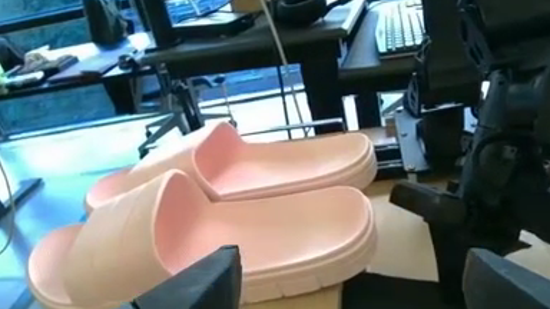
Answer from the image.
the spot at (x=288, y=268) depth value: 28cm
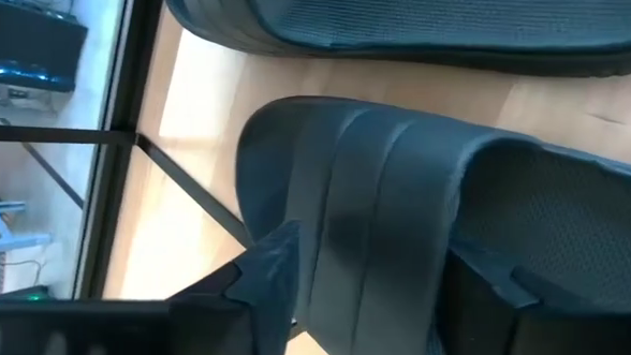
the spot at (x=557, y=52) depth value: 11cm
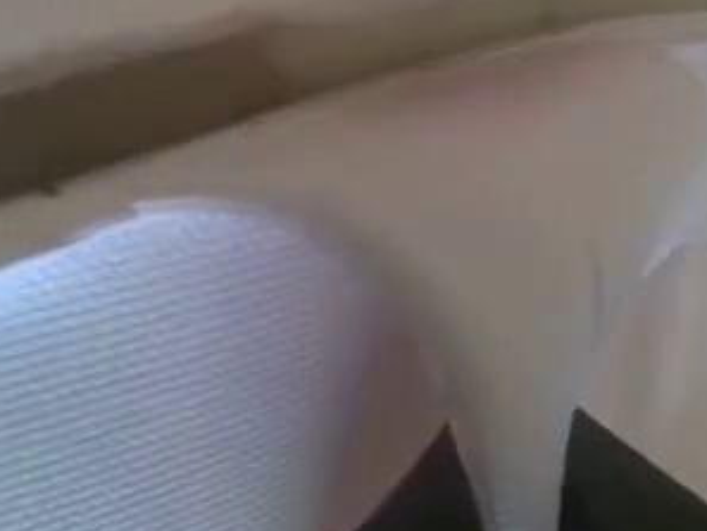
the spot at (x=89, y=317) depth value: 12cm
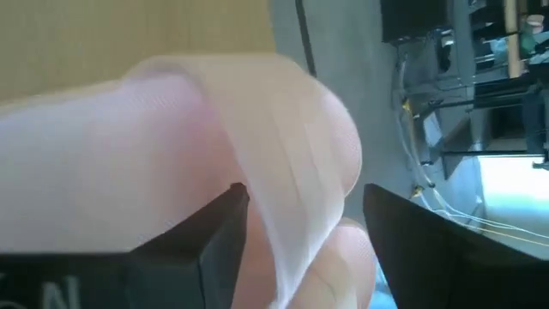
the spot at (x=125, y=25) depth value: 25cm
